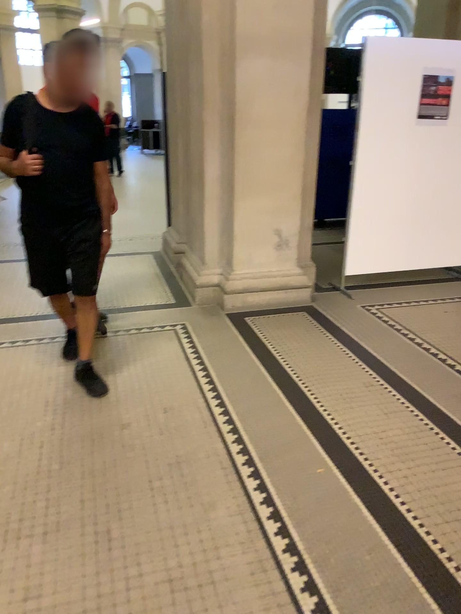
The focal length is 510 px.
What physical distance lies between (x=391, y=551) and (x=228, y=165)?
110 inches

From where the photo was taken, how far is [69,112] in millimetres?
2504

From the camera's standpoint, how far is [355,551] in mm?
1734

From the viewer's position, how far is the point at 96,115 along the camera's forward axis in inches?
101

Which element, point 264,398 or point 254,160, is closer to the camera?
point 264,398

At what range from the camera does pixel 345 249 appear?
4.25 metres

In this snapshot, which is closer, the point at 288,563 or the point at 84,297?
the point at 288,563

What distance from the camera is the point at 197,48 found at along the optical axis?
3.79 meters

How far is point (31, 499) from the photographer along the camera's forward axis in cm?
197

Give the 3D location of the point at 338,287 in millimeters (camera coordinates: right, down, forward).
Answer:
(931, -106, 4359)

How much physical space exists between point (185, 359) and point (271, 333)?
2.20 ft

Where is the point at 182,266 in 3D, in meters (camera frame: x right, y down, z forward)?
(-0.39, -0.28, 4.18)

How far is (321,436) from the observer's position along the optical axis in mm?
2365

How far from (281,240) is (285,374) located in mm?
1377

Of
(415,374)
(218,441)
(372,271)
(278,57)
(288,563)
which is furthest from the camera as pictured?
(372,271)

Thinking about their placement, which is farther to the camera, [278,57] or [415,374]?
[278,57]

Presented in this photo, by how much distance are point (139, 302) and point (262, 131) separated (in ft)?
5.15

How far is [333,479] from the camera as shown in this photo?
2.08 metres

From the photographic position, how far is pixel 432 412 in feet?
8.38

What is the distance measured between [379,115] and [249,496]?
10.2 feet

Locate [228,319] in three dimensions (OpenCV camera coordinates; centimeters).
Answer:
(-1, 14, 369)

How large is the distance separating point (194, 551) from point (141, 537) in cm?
20

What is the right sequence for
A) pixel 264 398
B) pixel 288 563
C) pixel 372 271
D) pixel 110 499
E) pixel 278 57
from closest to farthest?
pixel 288 563
pixel 110 499
pixel 264 398
pixel 278 57
pixel 372 271
